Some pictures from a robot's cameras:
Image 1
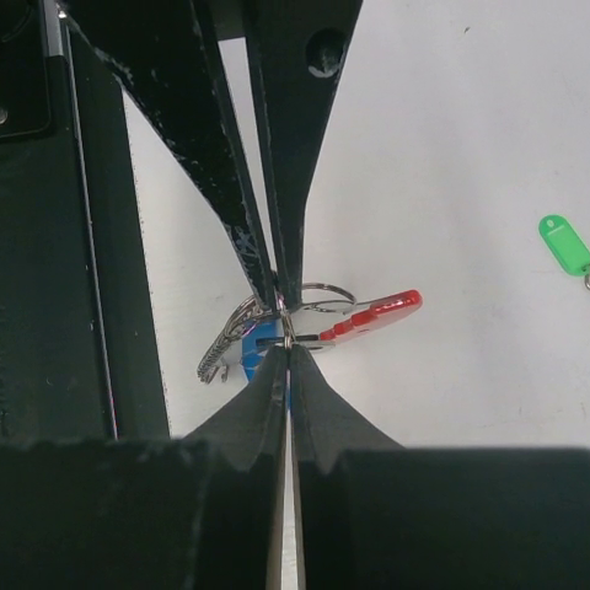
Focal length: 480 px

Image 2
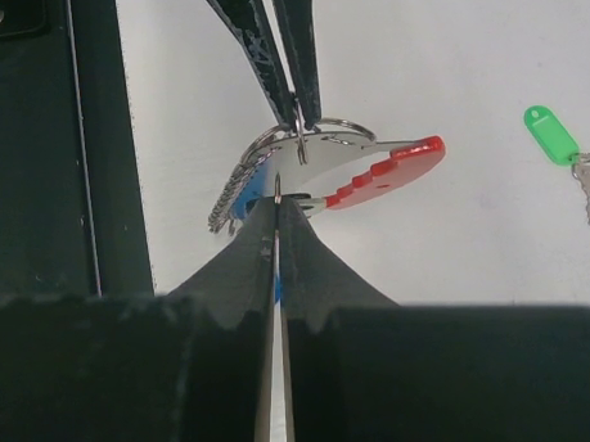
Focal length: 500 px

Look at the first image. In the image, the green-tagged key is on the right.
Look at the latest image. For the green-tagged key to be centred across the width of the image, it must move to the left.
